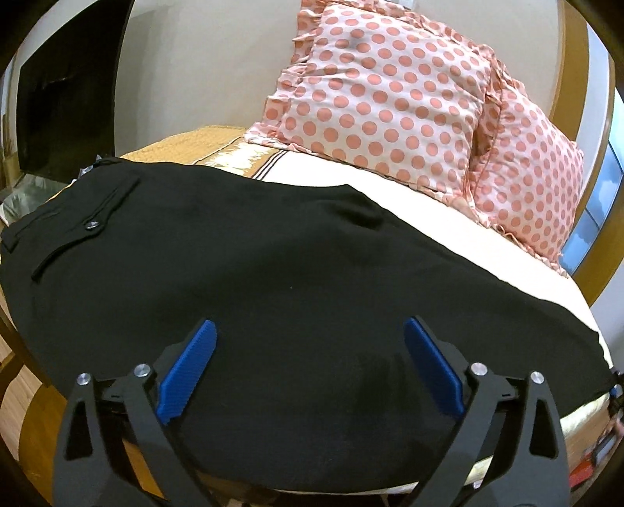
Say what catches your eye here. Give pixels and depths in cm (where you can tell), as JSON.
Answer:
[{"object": "wooden chair seat", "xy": [22, 429]}, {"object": "buttoned back pocket", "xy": [92, 224]}, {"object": "bed", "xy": [419, 209], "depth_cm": 37.6}]

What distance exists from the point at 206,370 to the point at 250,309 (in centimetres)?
4.4

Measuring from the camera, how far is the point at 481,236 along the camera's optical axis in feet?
1.24

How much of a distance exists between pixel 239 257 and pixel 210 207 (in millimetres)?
65

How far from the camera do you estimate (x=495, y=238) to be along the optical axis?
40.3 centimetres

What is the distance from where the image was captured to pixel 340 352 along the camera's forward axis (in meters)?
0.13

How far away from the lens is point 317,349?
0.415 ft

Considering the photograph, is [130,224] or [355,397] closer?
[355,397]

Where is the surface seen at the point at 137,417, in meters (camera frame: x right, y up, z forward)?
(-0.048, -0.045, 0.041)

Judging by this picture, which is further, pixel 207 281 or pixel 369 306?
pixel 369 306

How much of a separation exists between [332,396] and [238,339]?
0.190 ft

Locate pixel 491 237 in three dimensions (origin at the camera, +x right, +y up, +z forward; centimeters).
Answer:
(37.6, 3.6, 39.8)

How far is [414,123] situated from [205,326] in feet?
1.62

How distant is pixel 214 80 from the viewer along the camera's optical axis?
501 mm

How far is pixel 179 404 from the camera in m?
0.06

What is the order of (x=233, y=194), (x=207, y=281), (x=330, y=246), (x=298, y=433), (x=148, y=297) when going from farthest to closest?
(x=233, y=194)
(x=330, y=246)
(x=207, y=281)
(x=148, y=297)
(x=298, y=433)

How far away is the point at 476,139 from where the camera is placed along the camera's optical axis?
1.554 feet

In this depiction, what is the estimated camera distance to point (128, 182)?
0.17 meters
